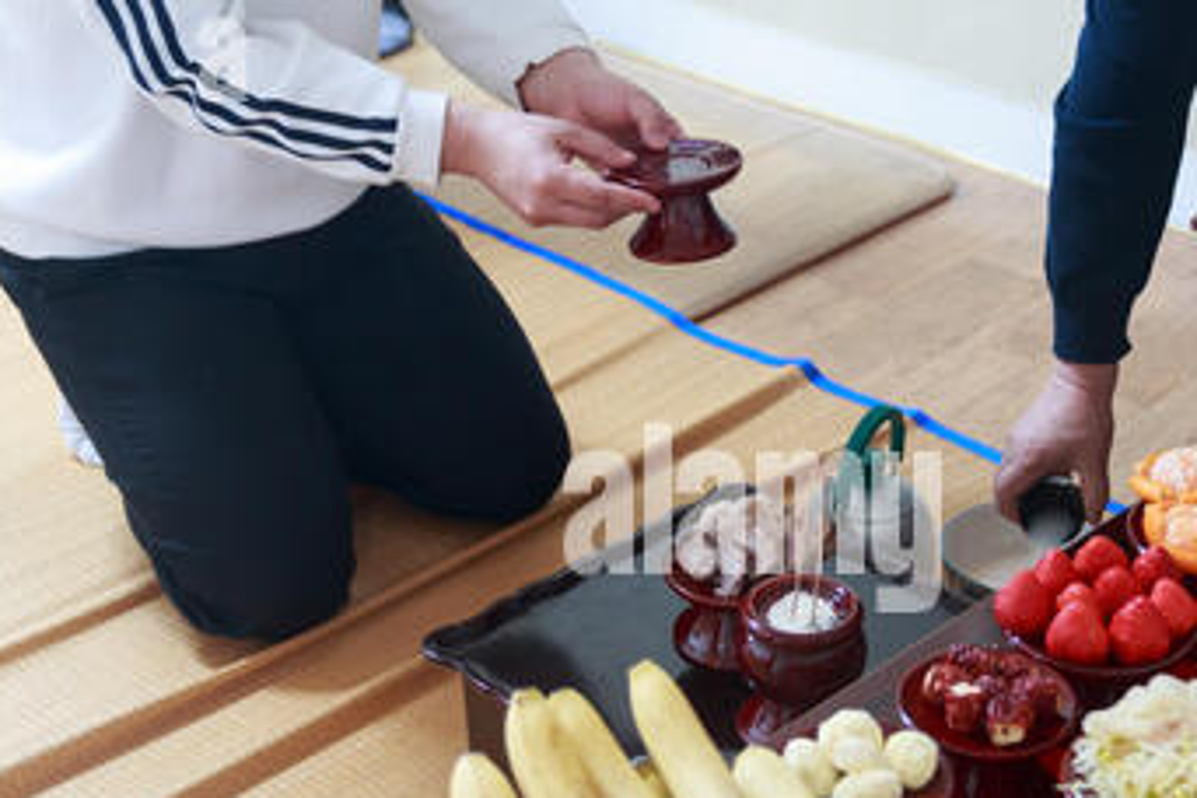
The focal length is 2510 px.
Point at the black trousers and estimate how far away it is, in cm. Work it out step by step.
Location: (295, 400)
Edge pixels: (64, 393), (554, 407)
Apparent size = sqrt((554 - 64)^2 + (407 - 393)^2) = 490 px
True size: about 51.0 cm
Depth = focal length * true size / apparent size = 2510 * 51.0 / 490 = 261.2 cm
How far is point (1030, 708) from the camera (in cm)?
173.5
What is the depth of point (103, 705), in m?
2.524
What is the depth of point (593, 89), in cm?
270.8
